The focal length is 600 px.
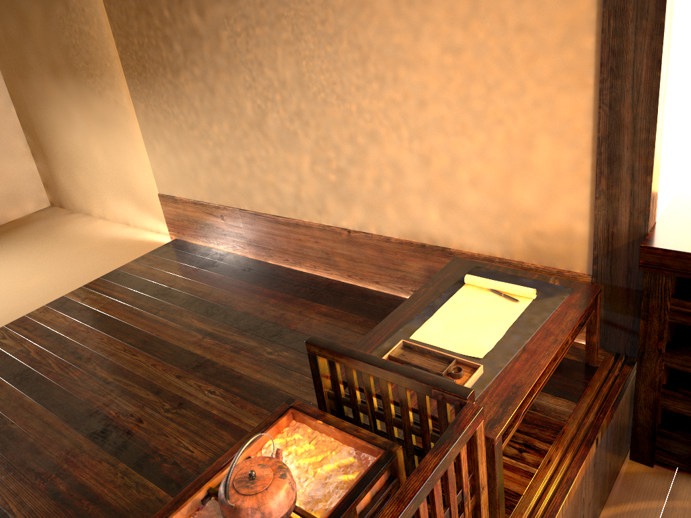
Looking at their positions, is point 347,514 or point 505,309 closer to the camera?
point 347,514

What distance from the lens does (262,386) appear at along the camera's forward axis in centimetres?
246

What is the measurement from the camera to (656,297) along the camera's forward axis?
2058 millimetres

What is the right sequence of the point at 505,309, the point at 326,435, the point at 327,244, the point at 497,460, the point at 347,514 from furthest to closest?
the point at 327,244 → the point at 505,309 → the point at 326,435 → the point at 497,460 → the point at 347,514

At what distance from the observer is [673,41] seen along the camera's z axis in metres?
2.05

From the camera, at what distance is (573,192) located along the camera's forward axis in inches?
86.4

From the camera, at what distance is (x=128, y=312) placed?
3199 mm

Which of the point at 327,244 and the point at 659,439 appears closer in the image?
the point at 659,439

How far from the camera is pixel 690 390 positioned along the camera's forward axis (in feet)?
7.51

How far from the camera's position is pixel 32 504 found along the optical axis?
6.73 ft

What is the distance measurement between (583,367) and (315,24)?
179 cm

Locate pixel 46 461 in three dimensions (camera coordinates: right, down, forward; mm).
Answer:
(-1117, 821, 2238)

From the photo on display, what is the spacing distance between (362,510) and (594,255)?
1276 mm

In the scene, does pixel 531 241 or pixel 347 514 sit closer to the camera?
pixel 347 514

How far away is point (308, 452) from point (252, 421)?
1.93 feet

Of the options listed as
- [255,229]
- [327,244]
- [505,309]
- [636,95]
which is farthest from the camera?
[255,229]

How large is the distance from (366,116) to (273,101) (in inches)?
22.3

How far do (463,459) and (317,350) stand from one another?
55cm

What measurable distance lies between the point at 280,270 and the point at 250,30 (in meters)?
1.29

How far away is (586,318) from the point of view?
2.14 metres

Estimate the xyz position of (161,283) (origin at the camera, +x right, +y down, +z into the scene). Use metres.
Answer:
(-1.06, 0.24, 3.46)

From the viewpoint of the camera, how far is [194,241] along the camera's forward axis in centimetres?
393

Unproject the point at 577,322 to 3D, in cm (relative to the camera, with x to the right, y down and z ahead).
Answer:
(78, 27, 200)
